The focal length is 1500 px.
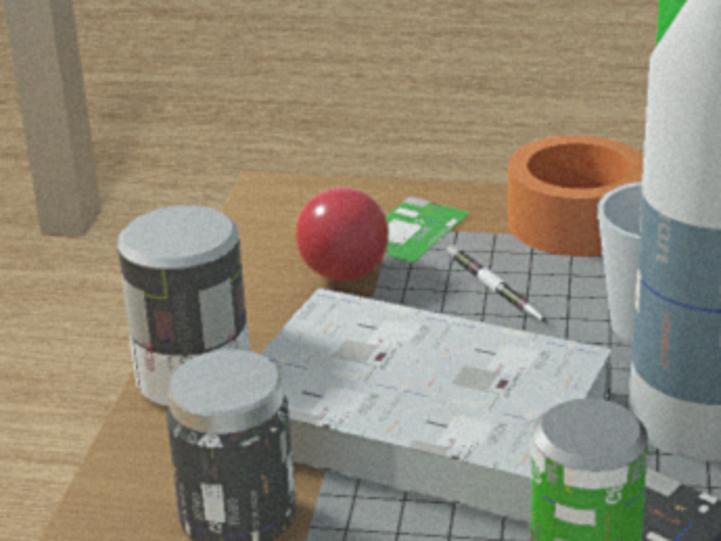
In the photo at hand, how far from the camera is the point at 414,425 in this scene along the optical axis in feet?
2.833

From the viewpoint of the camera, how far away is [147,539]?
83.7 cm

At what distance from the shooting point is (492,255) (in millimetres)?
1090

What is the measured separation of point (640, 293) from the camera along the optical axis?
86.0cm

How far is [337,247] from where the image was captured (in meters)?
1.027

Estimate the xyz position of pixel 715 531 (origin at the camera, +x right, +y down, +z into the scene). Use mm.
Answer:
(186, 136, 781)

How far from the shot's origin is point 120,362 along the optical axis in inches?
104.13

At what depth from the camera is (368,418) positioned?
0.870 metres

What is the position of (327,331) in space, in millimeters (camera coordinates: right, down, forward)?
(-21, 39, 953)

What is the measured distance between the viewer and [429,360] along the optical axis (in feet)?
3.018
